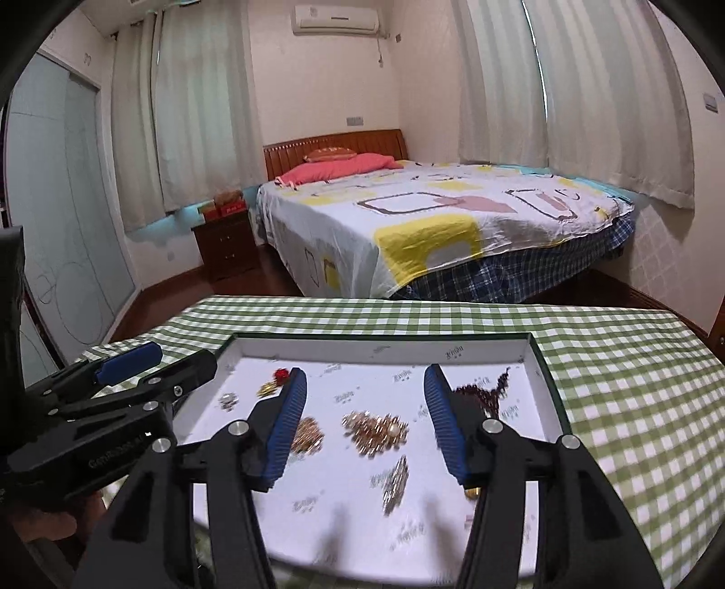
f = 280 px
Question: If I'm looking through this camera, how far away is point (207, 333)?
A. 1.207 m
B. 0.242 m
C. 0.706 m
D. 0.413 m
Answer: D.

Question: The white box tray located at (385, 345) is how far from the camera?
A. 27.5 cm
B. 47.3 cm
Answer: A.

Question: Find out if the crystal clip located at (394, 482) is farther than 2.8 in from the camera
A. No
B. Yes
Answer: B.

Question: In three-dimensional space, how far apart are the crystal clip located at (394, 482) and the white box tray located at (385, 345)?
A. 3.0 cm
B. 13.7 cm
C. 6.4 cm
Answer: B.

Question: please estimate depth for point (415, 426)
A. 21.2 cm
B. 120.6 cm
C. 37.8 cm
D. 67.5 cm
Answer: A.

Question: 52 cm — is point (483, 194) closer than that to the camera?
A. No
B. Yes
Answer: A.

